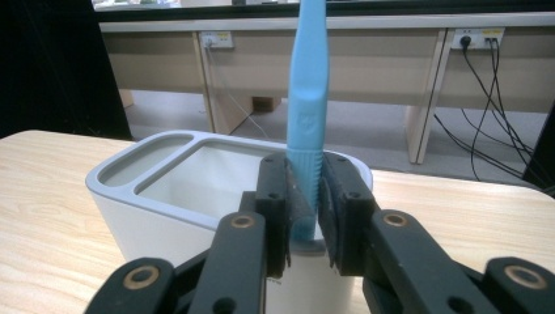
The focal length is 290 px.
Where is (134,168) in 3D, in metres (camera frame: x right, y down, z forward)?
(-0.091, 0.007, 0.180)

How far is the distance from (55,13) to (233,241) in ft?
4.661

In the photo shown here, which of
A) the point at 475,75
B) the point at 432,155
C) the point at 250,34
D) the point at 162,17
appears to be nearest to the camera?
the point at 162,17

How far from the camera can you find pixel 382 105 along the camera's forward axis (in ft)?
7.411

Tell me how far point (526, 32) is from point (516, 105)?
0.297 meters

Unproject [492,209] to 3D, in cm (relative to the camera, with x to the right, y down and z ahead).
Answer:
(21.2, 5.2, 27.8)

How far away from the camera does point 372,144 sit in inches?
68.76

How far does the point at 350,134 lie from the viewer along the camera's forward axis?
1.872 metres

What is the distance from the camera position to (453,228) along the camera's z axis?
0.848 ft

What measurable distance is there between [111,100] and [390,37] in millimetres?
1227

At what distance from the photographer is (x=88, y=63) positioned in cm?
113.3

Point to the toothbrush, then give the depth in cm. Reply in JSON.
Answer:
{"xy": [308, 98], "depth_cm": 8.7}

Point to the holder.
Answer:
[162, 196]

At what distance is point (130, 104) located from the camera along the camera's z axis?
97.68 inches

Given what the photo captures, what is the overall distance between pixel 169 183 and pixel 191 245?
0.181ft

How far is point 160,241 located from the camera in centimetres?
14.3

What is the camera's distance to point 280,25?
4.289 ft

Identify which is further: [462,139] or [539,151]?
[462,139]

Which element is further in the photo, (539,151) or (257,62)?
(257,62)
